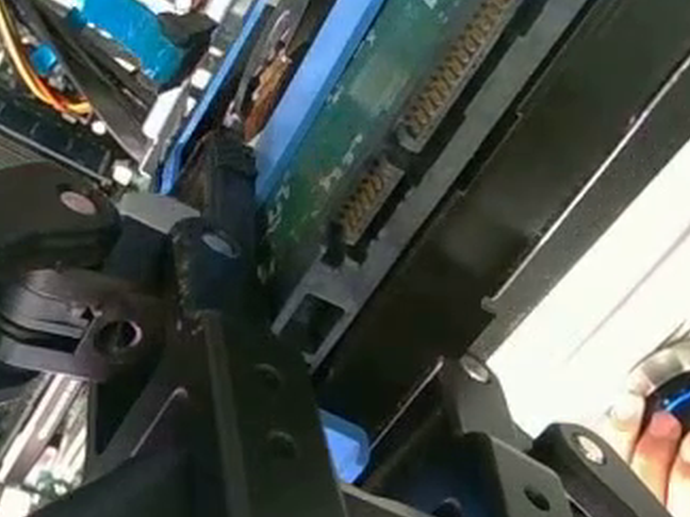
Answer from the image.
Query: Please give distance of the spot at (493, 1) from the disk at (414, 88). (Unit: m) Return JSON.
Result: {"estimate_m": 0.015}
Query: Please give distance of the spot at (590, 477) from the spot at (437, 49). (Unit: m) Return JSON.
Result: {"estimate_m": 0.060}
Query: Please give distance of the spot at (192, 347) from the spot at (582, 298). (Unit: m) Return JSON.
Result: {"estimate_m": 0.365}
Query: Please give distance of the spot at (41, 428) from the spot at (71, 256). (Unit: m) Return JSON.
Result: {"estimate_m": 0.263}
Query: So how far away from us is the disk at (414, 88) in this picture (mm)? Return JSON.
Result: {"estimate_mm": 114}
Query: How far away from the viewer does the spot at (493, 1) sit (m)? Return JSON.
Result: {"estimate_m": 0.107}
